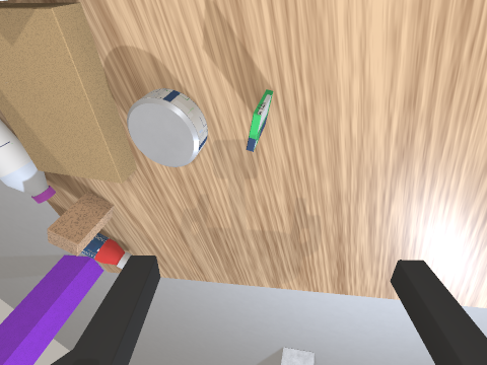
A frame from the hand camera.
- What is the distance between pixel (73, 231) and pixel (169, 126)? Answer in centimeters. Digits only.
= 24.5
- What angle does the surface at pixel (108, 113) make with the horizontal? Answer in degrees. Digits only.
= 90
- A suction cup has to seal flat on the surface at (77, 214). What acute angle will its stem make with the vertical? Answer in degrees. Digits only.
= 90
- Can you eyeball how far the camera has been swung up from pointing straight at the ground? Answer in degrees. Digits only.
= 42
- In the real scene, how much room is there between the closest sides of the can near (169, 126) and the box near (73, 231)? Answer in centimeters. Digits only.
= 17.5
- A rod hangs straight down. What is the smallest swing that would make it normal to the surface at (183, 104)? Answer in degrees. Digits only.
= 89
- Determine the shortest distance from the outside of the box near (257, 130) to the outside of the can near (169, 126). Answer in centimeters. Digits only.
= 6.0
